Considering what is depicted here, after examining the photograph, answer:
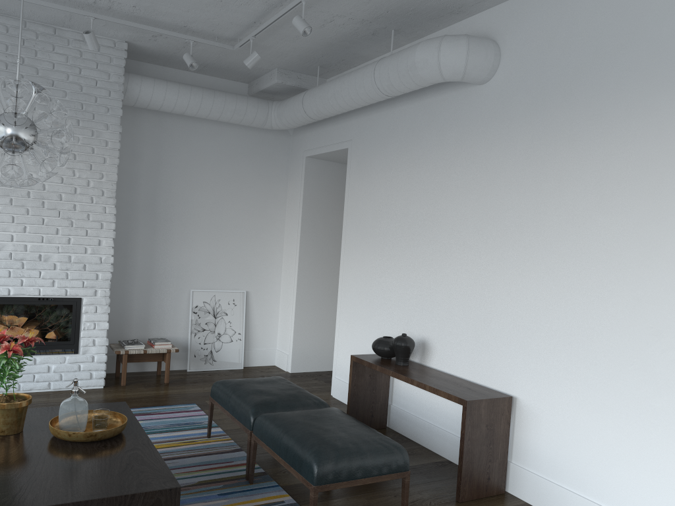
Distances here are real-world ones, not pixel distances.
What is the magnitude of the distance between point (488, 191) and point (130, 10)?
10.3ft

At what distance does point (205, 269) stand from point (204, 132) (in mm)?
1495

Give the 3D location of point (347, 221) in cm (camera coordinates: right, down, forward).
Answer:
(9, -30, 567)

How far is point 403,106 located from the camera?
16.3 ft

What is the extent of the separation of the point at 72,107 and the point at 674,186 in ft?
15.5

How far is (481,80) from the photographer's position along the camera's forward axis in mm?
4054

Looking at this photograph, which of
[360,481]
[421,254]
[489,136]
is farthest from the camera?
[421,254]

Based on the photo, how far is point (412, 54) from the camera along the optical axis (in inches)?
163

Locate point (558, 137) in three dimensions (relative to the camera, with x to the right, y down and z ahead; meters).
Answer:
(1.34, -0.70, 3.53)

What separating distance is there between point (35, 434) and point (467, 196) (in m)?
3.07

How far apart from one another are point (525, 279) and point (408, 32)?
2252mm

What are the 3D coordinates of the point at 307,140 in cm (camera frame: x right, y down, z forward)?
(-33, -125, 652)

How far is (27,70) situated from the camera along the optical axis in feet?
16.4

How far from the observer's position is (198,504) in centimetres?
323

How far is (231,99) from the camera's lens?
19.8 feet

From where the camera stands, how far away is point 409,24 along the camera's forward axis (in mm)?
4511

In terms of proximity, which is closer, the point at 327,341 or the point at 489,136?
the point at 489,136

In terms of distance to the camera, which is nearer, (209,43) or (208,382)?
(209,43)

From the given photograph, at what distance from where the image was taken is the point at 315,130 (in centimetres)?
636

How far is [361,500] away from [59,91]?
4217 millimetres

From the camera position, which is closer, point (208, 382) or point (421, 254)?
point (421, 254)

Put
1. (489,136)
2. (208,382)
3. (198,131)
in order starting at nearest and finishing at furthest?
(489,136) → (208,382) → (198,131)

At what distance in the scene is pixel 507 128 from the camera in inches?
154
